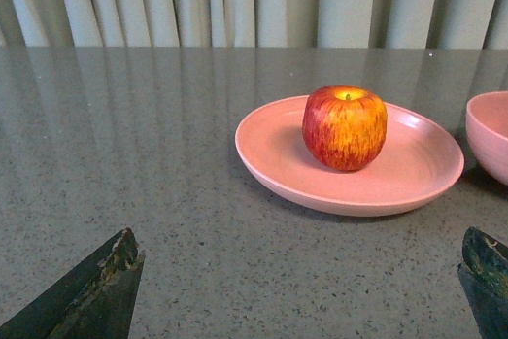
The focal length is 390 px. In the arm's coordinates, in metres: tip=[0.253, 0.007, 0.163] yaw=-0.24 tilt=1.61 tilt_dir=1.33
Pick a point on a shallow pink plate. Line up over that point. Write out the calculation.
Shallow pink plate: at (405, 171)
Where the gripper would land: below the image
Error right in the image ≈ 0.123 m
Error up in the image ≈ 0.209 m
Image right, in the arm's axes = (cos(yaw), sin(yaw)) = (cos(-0.24), sin(-0.24)) = (0.971, -0.238)
Image up, in the arm's axes = (-sin(yaw), cos(yaw)) = (0.238, 0.971)
Move = error right × image right + error up × image up = 0.123 × (0.971, -0.238) + 0.209 × (0.238, 0.971) = (0.169, 0.174) m
Goal = tip + move = (0.253, 0.007) + (0.169, 0.174) = (0.422, 0.181) m
Distance to move = √(0.169² + 0.174²) = 0.243 m
Lined up before the move (within 0.02 m)? 0.243 ≥ 0.02, so no
